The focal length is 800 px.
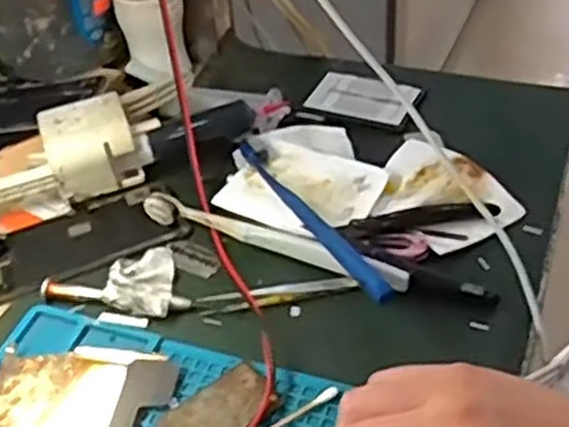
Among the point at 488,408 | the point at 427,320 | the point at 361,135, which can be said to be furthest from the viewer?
the point at 361,135

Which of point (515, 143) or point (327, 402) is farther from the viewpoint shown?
point (515, 143)

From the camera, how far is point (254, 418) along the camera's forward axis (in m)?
0.418

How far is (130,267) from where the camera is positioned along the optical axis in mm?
505

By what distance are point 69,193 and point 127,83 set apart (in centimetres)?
15.5

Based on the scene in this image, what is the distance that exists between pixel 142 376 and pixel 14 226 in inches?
7.50

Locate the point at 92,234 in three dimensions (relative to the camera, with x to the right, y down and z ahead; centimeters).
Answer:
(-13.0, 1.5, 54.2)

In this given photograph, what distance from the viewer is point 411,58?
2681mm

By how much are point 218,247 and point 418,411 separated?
0.212 metres

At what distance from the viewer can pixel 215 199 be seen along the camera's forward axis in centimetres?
55.5

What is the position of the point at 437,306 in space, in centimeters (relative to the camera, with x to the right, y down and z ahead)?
(8.9, 5.4, 46.8)

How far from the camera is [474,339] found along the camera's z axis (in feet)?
1.497

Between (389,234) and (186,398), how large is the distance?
0.538 feet

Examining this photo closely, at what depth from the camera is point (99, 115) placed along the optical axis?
548 mm

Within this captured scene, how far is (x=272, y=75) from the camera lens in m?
0.681

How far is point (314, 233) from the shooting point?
1.637 ft

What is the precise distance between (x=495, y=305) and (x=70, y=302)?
0.836 ft

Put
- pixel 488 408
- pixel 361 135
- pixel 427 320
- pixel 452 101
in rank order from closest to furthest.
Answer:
1. pixel 488 408
2. pixel 427 320
3. pixel 361 135
4. pixel 452 101

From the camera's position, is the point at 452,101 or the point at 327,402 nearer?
the point at 327,402

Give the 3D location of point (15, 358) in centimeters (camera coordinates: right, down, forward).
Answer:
(-15.3, 8.3, 45.3)

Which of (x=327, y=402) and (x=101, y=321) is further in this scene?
(x=101, y=321)

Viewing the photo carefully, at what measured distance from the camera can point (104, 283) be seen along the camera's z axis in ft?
1.616

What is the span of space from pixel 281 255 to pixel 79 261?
0.136 metres
